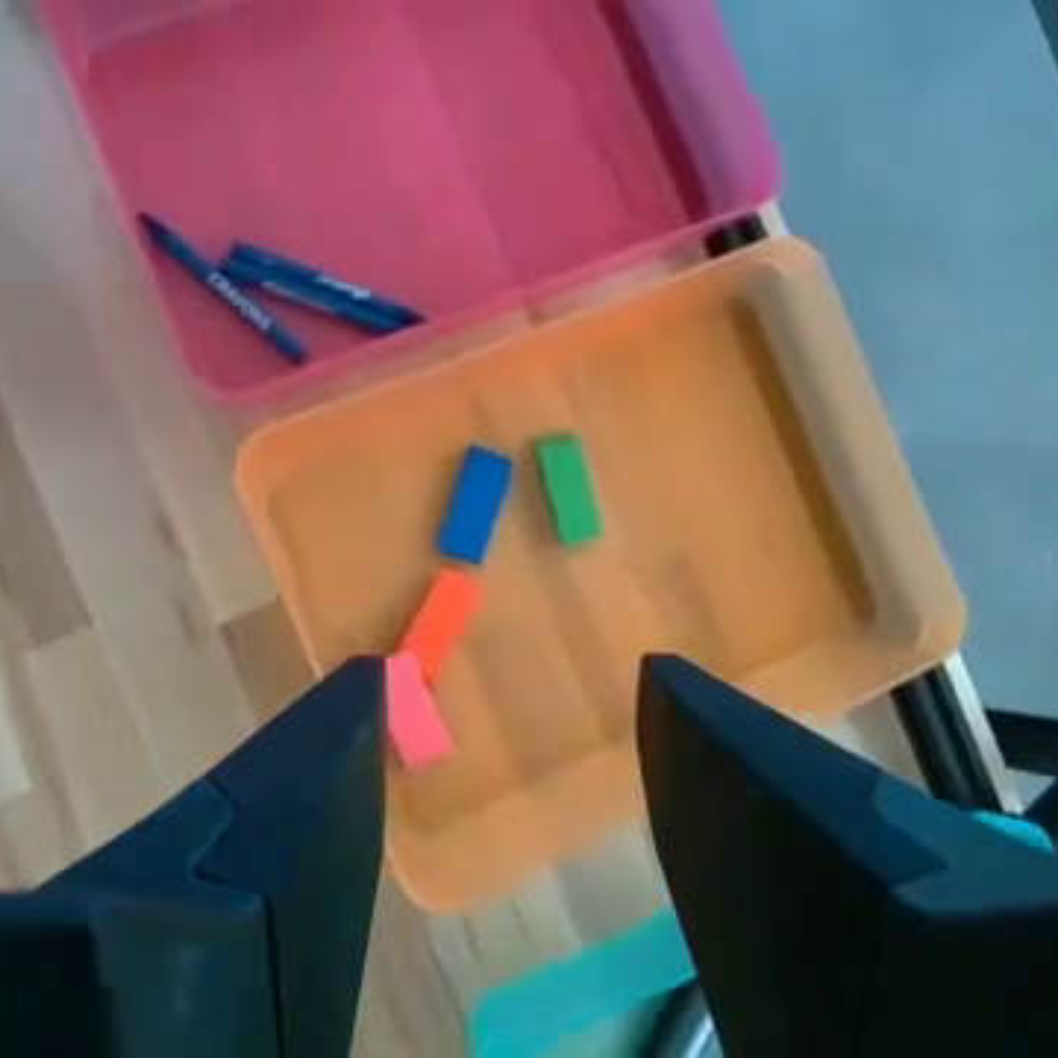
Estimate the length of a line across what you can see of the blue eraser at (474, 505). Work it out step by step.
Actual span ≈ 5.0 cm
Edges: (456, 559), (493, 451)
Span in pixels = √((493 − 456)² + (559 − 451)²) = 114 px
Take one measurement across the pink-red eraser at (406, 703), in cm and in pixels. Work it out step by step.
Actual span ≈ 4.6 cm
Edges: (389, 660), (430, 761)
Span in pixels = √((430 − 389)² + (761 − 660)²) = 109 px
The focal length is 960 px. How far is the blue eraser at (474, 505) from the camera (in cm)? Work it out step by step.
Distance from the camera = focal length × actual span / span in pixels = 960 × 5.0 / 114 = 42.1 cm
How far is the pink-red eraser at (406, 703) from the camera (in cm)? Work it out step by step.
Distance from the camera = focal length × actual span / span in pixels = 960 × 4.6 / 109 = 40.5 cm
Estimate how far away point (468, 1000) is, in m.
0.403
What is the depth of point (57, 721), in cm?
37.6
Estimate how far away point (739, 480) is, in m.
0.447
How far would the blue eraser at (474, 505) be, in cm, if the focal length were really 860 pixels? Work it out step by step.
Distance from the camera = focal length × actual span / span in pixels = 860 × 5.0 / 114 = 37.7 cm
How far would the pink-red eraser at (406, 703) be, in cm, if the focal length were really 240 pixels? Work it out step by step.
Distance from the camera = focal length × actual span / span in pixels = 240 × 4.6 / 109 = 10.1 cm
